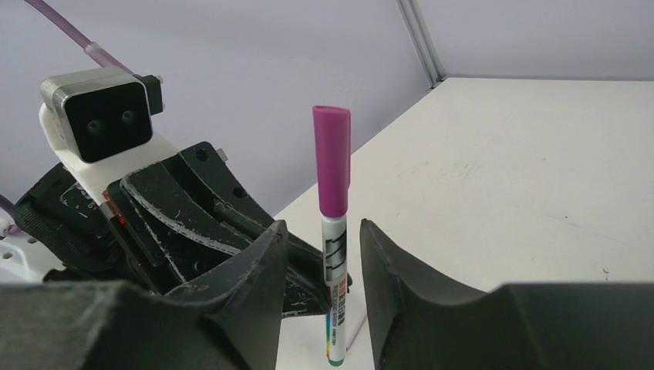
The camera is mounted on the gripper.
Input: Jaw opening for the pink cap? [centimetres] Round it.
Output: 1 centimetre
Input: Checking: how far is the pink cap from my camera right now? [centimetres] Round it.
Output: 10 centimetres
